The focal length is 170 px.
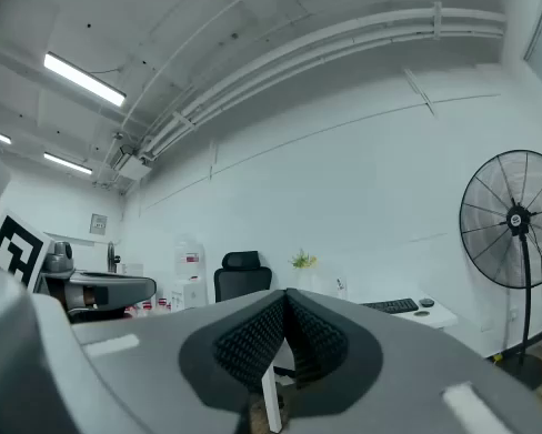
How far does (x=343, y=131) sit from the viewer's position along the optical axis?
1267 millimetres

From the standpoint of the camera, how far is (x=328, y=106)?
1.388 m

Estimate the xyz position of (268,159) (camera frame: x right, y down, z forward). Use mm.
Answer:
(-33, -577, 1631)

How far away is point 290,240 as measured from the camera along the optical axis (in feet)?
4.432

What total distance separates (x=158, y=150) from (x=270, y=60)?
216.2 centimetres

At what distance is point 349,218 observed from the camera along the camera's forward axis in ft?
3.735

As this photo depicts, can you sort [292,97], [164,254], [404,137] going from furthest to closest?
[164,254]
[292,97]
[404,137]

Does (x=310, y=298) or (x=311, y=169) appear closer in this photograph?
(x=310, y=298)

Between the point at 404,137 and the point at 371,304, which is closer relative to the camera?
the point at 371,304

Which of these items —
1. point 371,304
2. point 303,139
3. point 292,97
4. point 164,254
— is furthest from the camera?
point 164,254

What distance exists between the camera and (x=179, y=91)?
213.3cm

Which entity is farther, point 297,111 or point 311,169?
point 297,111

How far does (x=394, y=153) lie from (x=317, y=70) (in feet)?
4.696

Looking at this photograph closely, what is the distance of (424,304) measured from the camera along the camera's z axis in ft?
1.655

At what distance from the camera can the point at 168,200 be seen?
2586 mm

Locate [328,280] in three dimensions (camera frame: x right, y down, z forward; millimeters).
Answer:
(408, 464, 1138)

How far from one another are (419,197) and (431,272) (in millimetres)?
517

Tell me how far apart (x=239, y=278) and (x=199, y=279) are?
0.632 m

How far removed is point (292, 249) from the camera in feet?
4.355

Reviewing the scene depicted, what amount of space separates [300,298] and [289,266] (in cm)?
127.2

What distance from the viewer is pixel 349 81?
1.314m

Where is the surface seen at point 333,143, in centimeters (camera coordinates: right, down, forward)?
(52.7, -62.8, 129.8)

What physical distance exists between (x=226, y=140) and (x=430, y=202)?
88.96 inches
